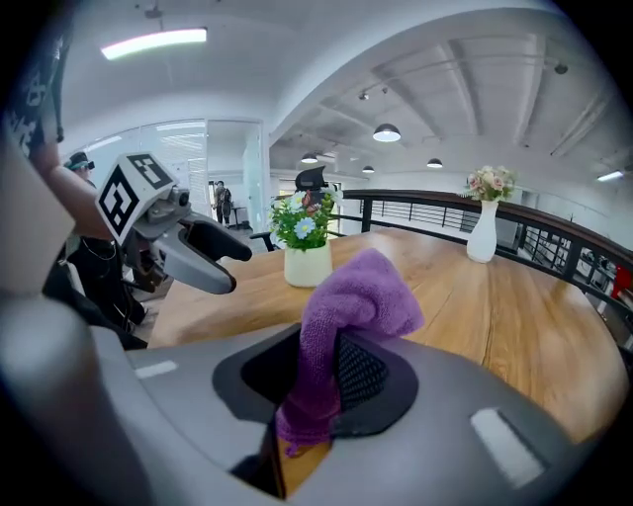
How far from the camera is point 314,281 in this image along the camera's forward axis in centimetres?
28.3

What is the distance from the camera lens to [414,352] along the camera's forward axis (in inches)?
2.21

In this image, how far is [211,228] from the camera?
18.9 cm

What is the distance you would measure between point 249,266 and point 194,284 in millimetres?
272

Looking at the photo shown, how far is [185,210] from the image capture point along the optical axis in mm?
158

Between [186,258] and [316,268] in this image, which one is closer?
[186,258]

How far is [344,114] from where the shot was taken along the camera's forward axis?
11.228 ft

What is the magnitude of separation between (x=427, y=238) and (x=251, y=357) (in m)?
0.78

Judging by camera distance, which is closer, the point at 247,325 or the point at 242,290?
the point at 247,325

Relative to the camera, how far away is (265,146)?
2.33 metres

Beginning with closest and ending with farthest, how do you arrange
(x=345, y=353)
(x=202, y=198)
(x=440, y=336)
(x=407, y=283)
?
1. (x=345, y=353)
2. (x=440, y=336)
3. (x=407, y=283)
4. (x=202, y=198)

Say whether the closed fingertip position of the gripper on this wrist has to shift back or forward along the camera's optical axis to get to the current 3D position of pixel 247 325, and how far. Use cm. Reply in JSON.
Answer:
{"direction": "forward", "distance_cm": 8.6}

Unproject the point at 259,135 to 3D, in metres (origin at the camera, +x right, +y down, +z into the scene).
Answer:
(-1.066, -2.097, 2.234)

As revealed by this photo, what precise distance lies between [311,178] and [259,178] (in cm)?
194.3

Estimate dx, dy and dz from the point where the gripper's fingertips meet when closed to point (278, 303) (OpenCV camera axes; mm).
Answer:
(-60, 38, 135)

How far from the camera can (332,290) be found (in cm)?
9.6

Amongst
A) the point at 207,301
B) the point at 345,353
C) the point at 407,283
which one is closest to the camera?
the point at 345,353

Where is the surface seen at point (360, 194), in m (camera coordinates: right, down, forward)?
(0.326, -0.432, 1.083)

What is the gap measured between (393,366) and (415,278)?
0.31 metres

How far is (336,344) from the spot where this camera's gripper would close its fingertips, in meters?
0.03

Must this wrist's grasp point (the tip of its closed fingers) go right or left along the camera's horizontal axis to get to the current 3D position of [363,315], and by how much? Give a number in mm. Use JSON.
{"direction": "right", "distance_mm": 36}

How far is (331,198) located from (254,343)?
0.844ft

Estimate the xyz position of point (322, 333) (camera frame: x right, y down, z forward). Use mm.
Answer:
(3, 51, 84)

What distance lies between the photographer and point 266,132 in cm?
225.1

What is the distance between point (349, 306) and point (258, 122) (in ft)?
10.89

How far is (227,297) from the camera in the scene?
0.819 feet
